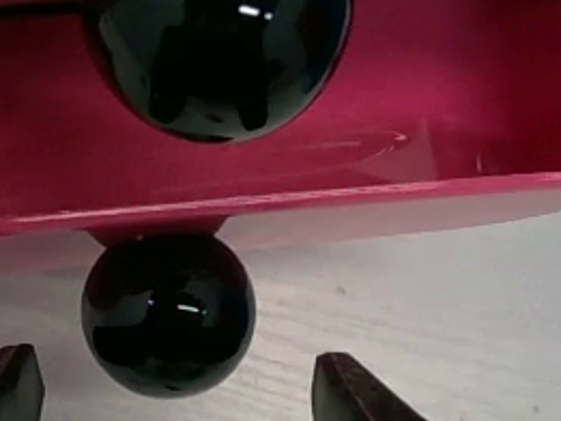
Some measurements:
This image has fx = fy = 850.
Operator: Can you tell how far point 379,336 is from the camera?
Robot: 26 centimetres
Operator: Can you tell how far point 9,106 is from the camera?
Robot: 15 centimetres
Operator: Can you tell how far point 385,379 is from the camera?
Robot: 25 centimetres
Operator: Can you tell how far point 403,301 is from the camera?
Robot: 26 centimetres
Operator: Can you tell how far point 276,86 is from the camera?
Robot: 10 centimetres
